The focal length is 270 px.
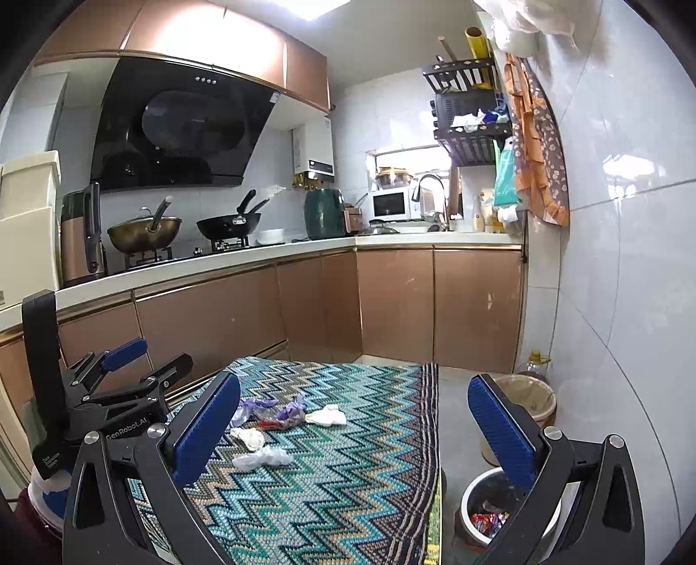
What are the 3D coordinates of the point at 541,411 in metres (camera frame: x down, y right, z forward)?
(0.415, 0.670, 0.726)

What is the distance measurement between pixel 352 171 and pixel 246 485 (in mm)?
2145

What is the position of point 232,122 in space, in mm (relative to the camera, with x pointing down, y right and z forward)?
(-859, -605, 1021)

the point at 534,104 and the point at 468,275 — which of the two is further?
the point at 468,275

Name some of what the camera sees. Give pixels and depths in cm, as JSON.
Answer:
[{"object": "lined bin", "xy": [528, 401], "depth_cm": 82.0}]

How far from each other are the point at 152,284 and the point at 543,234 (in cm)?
135.0

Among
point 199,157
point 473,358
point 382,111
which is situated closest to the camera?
point 199,157

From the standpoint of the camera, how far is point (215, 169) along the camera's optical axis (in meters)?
1.18

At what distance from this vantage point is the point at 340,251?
139.0 cm

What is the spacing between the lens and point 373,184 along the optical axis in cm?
197.8

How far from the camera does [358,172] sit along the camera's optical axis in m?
2.00

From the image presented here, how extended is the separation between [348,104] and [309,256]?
161.9 centimetres

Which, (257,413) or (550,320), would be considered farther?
(550,320)

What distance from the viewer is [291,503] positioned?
0.30 meters

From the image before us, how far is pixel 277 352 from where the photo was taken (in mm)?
1045

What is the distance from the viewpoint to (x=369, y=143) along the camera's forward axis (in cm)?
189.7

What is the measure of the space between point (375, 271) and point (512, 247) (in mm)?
743

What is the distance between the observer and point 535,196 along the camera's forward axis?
77.4 centimetres
